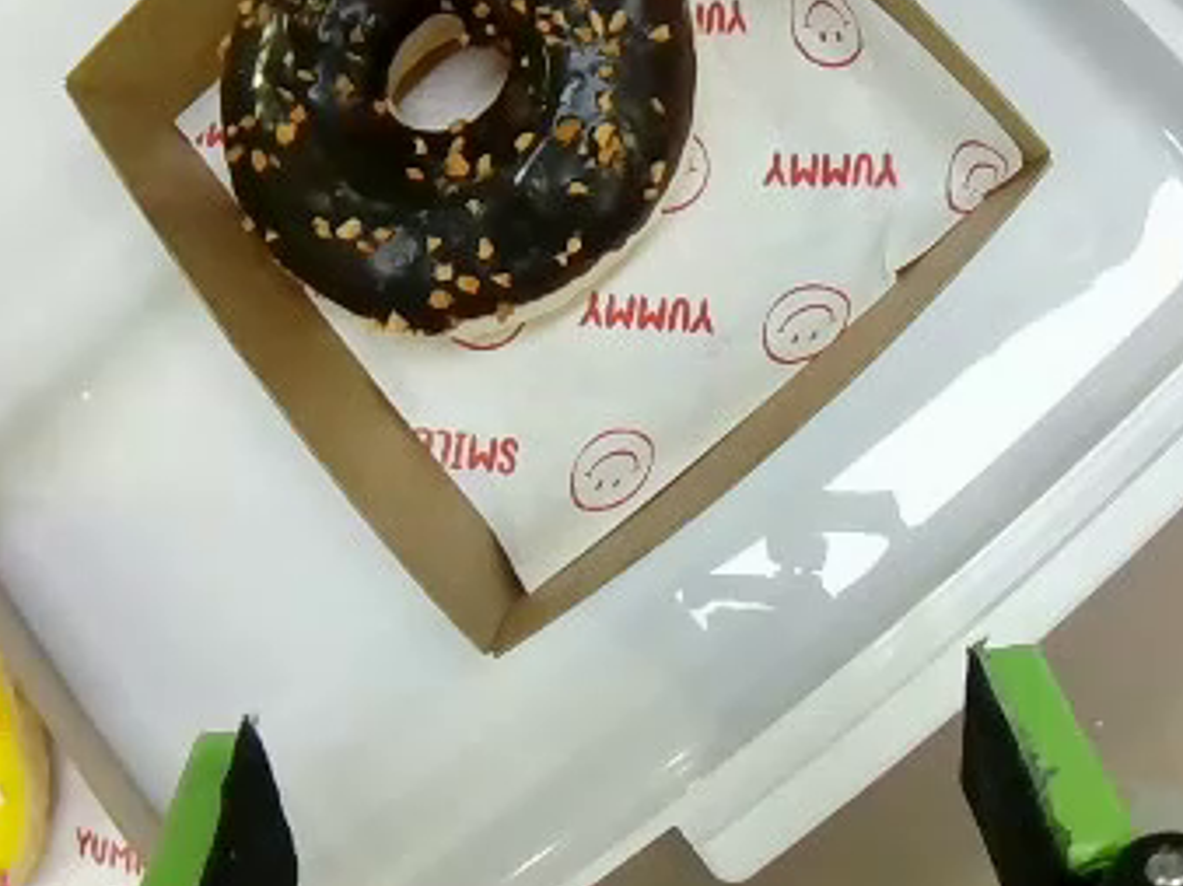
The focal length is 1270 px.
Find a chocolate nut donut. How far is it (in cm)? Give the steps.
Pixel: (449, 225)
Opposite edges: (227, 152), (687, 17)
Size in pixels = sqrt((687 - 227)^2 + (152 - 17)^2) = 479 px
Physical size ≈ 8.9 cm
Depth = focal length * physical size / size in pixels = 1270 * 8.9 / 479 = 23.6 cm
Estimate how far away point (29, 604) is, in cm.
25.8
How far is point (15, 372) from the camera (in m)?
0.266
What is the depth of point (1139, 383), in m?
0.215
